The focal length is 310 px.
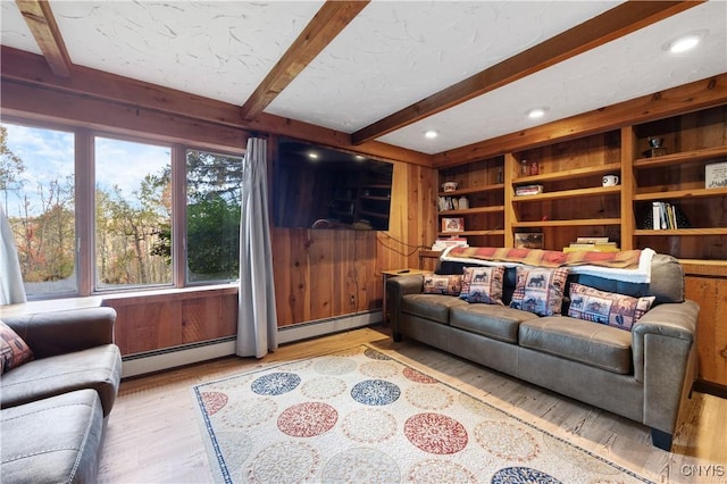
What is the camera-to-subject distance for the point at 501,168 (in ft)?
12.9

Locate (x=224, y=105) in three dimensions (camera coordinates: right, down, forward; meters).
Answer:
(-1.22, -1.20, 2.69)

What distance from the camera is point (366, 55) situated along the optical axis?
199 cm

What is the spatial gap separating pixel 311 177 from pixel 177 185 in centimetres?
120

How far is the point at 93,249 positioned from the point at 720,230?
190 inches

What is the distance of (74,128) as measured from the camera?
237cm

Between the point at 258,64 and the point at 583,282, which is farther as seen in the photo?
the point at 583,282

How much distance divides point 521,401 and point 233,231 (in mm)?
2827

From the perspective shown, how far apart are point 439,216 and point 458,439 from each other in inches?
130

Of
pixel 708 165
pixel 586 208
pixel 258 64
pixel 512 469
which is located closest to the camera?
pixel 512 469

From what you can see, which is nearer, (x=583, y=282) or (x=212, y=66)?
(x=212, y=66)

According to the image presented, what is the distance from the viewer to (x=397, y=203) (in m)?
4.12

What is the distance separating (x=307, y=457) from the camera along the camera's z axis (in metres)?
1.58

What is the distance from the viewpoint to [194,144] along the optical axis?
2.79m

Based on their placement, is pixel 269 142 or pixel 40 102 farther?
pixel 269 142

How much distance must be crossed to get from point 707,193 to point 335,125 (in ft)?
10.5

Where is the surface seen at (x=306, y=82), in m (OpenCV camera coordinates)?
(-0.44, -1.22, 2.36)

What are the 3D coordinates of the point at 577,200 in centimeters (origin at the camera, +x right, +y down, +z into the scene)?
(233, -45, 334)

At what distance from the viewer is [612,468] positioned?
1503 millimetres

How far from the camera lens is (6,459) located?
3.03ft

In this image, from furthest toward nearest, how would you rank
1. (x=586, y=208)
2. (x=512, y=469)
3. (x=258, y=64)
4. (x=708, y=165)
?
(x=586, y=208) → (x=708, y=165) → (x=258, y=64) → (x=512, y=469)

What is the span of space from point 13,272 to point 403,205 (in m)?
3.65

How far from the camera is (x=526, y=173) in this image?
12.0 ft
